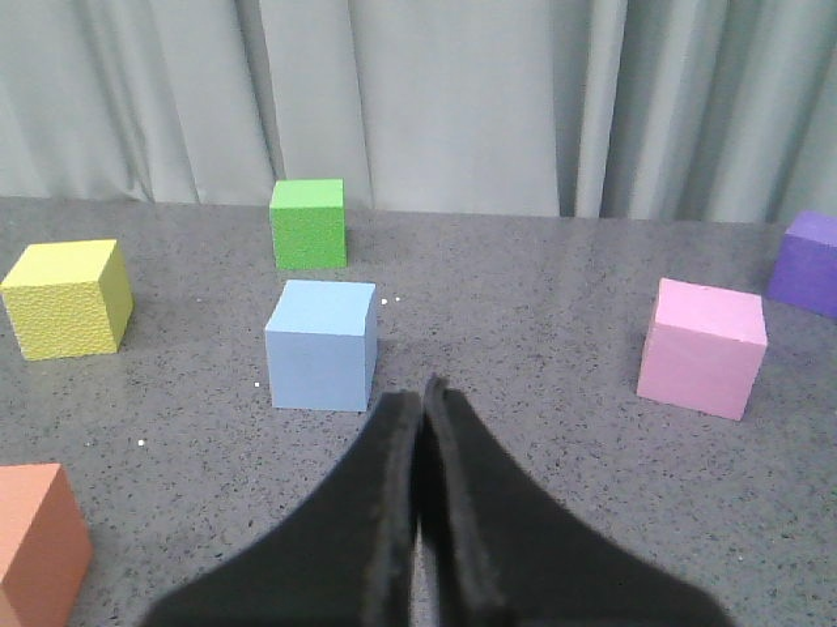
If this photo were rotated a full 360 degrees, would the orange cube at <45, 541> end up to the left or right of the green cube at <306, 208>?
left

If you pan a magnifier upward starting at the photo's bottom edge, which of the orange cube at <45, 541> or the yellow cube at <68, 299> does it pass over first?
the orange cube

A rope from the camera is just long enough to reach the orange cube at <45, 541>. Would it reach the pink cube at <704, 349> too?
no

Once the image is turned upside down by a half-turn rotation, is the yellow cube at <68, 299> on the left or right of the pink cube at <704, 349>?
right

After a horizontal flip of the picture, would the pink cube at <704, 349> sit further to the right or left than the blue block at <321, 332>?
left

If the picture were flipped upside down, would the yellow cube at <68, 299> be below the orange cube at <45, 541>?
yes

